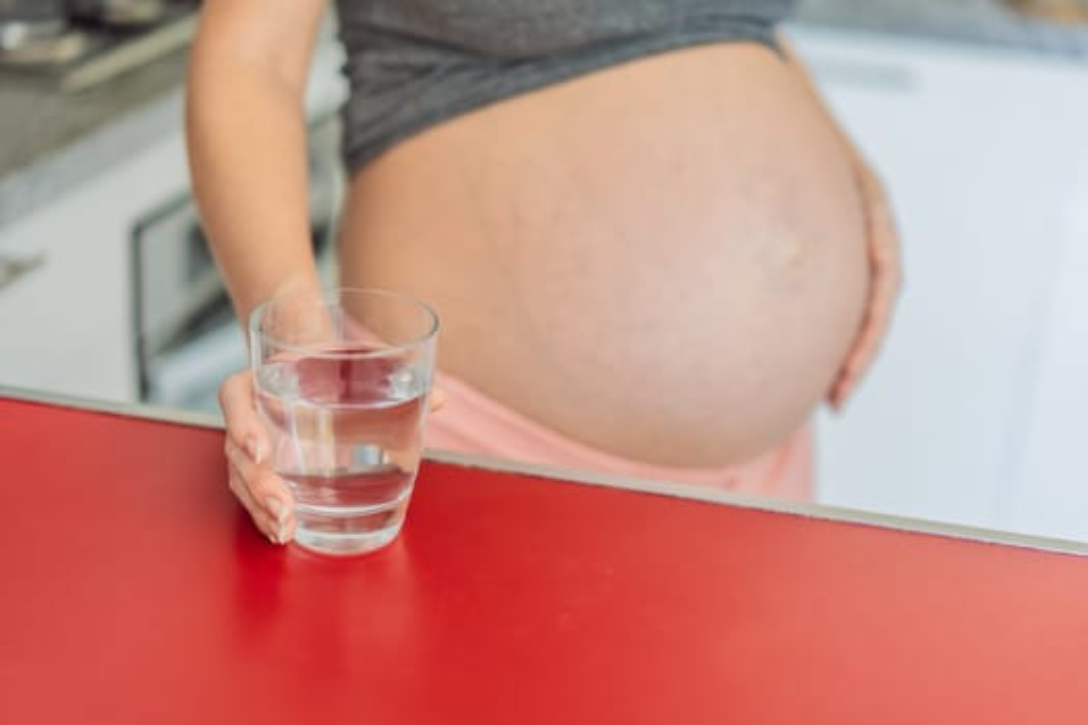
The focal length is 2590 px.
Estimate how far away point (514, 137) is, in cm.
130.0
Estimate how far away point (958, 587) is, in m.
1.04
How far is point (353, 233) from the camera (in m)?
1.33
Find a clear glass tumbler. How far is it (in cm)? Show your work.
Pixel: (345, 409)
Edges: (340, 288), (351, 552)
Span in the image = sqrt((351 - 340)^2 + (552 - 288)^2) = 264 px
Actual span ≈ 10.5 cm
Depth = focal length * actual span / span in the image = 2590 * 10.5 / 264 = 103.0 cm
